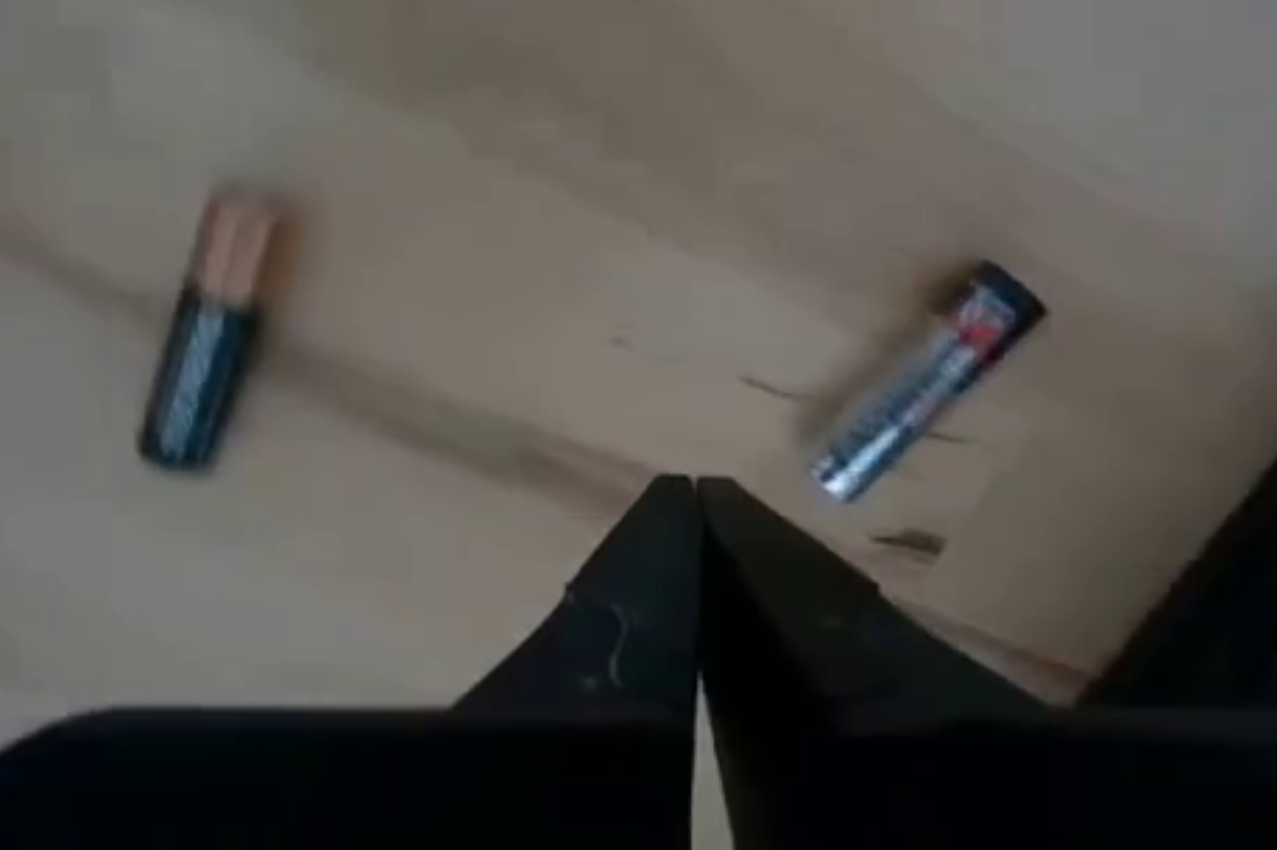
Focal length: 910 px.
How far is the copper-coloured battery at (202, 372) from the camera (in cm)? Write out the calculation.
Physical size ≈ 4.9 cm
Endpoints: (174, 470), (254, 194)
Apparent size = √((254 - 174)² + (470 - 194)²) = 287 px
Depth = focal length · physical size / apparent size = 910 · 4.9 / 287 = 15.5 cm
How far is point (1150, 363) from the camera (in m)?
0.17
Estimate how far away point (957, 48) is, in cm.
14.8
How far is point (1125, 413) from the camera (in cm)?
17.5
